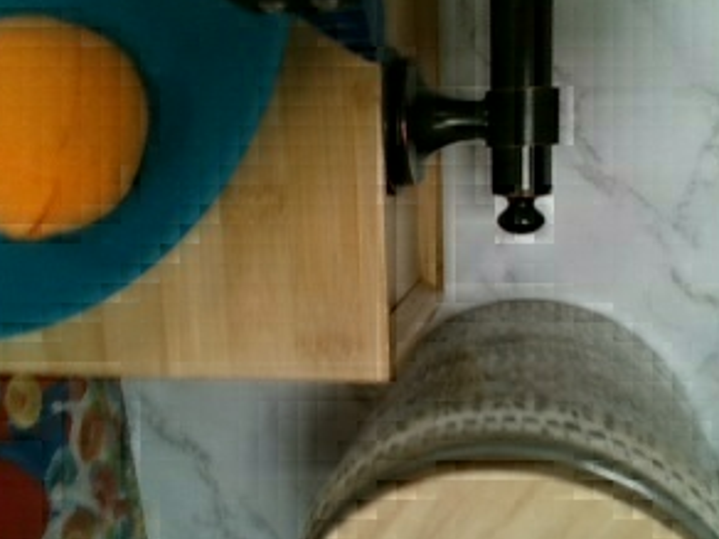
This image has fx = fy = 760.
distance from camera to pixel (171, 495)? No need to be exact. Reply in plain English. From the viewpoint of this photo, pixel (171, 495) is 0.43 metres away.
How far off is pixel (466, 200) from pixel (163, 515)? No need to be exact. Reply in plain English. From pixel (163, 515) to pixel (466, 200) it is 0.24 metres.
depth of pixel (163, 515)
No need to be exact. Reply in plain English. Pixel (163, 515) appears at a camera distance of 0.43 metres.
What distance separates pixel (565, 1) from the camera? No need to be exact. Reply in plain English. Looking through the camera, pixel (565, 1) is about 0.33 metres away.
